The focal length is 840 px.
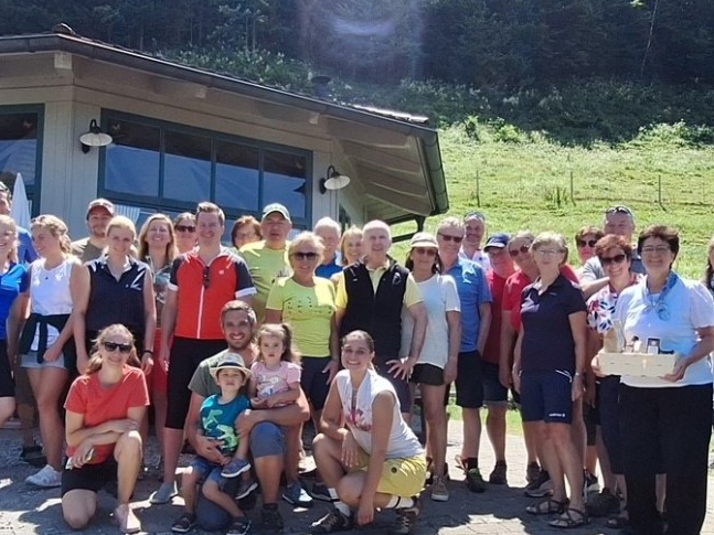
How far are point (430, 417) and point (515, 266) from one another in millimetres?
1310

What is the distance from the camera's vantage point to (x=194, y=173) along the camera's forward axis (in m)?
8.36

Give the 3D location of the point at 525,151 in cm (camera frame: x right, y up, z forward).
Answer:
(830, 569, 4031)

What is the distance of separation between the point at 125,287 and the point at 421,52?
56887 mm

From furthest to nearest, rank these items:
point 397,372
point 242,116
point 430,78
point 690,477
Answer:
point 430,78, point 242,116, point 397,372, point 690,477

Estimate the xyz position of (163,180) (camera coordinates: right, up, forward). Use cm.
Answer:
(-184, 84, 815)

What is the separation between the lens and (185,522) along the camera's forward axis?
4.38 meters

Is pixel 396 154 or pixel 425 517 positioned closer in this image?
pixel 425 517

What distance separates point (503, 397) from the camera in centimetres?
561

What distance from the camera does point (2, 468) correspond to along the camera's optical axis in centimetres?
558

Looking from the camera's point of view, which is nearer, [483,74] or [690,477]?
[690,477]

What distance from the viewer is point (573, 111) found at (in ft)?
167

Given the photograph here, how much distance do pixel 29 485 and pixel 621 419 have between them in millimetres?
3445

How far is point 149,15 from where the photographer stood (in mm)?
56567

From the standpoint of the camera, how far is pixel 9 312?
5.30 m

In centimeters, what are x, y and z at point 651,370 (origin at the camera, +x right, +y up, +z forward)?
(152, -53, 421)

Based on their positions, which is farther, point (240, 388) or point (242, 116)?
point (242, 116)

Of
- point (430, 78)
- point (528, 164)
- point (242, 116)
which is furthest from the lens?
point (430, 78)

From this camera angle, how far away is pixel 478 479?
5.51 metres

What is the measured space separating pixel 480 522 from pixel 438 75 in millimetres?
56803

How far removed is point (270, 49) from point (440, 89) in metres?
13.0

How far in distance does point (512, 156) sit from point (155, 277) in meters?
34.6

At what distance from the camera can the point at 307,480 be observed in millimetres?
5455
